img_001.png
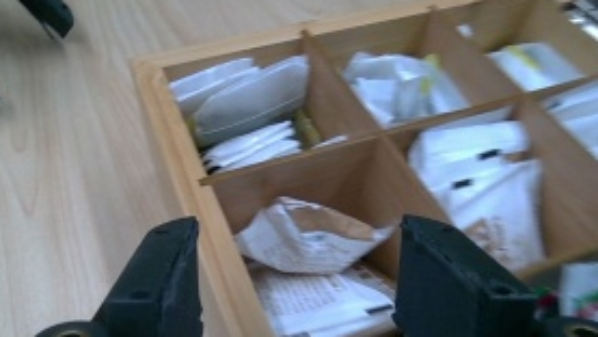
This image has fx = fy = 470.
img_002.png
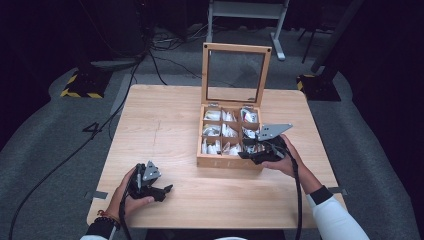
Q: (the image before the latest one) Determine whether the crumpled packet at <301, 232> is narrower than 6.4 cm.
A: Yes.
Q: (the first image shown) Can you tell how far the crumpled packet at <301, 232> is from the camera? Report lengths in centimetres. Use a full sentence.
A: The z-distance from the camera to the crumpled packet at <301, 232> is 17.9 cm.
